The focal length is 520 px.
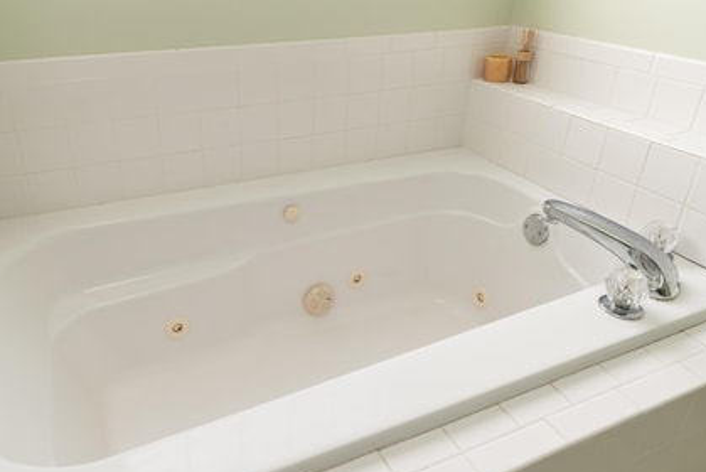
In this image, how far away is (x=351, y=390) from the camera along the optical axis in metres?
0.99

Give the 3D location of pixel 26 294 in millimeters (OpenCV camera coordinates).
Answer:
(-903, 161, 1354)

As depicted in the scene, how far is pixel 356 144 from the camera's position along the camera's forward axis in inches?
77.1

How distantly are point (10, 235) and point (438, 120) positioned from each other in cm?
157

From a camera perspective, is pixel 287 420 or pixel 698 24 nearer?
pixel 287 420

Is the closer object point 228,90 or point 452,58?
point 228,90

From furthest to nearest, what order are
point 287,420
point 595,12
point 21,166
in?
point 595,12 → point 21,166 → point 287,420

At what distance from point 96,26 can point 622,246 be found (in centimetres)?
149

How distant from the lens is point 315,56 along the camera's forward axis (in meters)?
1.72

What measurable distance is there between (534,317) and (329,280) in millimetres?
839

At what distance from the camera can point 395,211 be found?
1985 millimetres

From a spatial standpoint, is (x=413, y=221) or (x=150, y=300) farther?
(x=413, y=221)

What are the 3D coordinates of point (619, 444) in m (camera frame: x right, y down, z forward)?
(0.48, 0.38, 1.05)

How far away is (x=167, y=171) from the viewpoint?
5.40 feet

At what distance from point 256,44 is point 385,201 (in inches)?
28.8

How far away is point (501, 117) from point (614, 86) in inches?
14.7

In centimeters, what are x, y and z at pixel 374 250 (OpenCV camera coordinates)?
(7, 5, 197)

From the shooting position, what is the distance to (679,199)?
147 cm

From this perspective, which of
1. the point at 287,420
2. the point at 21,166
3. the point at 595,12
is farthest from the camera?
the point at 595,12

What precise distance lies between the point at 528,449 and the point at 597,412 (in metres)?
0.18

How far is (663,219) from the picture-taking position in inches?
59.9

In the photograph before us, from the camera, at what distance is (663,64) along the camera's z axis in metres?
1.60

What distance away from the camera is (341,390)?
0.99 m
